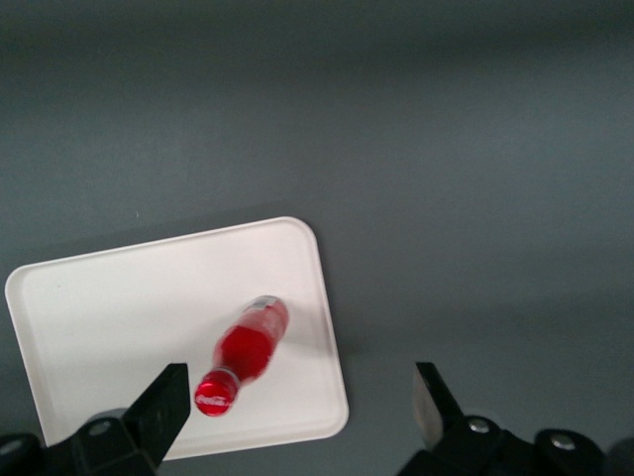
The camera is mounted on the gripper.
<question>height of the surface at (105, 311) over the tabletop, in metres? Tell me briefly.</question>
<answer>It's 0.000 metres up.</answer>
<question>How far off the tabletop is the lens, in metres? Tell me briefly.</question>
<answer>It's 0.425 metres up.</answer>
